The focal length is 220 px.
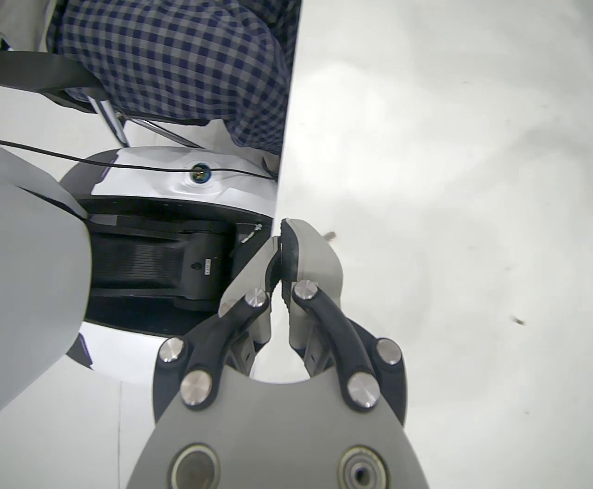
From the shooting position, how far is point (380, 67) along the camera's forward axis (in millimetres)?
201

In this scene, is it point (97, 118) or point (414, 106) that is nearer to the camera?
point (414, 106)

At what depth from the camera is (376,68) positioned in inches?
7.95

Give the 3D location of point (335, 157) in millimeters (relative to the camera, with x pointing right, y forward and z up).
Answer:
(44, 200, 70)

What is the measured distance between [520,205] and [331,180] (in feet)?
0.543

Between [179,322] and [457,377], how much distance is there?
0.534 m

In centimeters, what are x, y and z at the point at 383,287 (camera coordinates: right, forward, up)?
(8.1, 18.3, -4.5)

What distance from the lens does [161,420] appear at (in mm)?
50

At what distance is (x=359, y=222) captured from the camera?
0.191m

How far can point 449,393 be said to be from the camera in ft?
0.548

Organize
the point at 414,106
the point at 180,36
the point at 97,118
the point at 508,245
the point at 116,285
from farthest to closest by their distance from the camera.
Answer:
the point at 97,118
the point at 116,285
the point at 180,36
the point at 414,106
the point at 508,245

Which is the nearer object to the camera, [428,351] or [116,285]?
[428,351]

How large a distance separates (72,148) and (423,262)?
1.499m

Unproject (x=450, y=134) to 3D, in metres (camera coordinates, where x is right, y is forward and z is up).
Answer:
(0.146, 0.186, 0.089)

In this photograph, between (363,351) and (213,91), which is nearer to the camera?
(363,351)

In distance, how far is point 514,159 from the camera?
17.5 cm

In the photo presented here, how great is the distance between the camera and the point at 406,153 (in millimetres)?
190

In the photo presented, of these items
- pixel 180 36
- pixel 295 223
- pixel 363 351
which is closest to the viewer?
pixel 363 351

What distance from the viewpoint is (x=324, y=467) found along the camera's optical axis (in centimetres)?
4.3

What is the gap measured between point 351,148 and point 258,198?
0.328m

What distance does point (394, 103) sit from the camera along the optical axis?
0.644 ft

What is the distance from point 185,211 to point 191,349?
20.63 inches

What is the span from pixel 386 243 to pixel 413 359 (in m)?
0.099
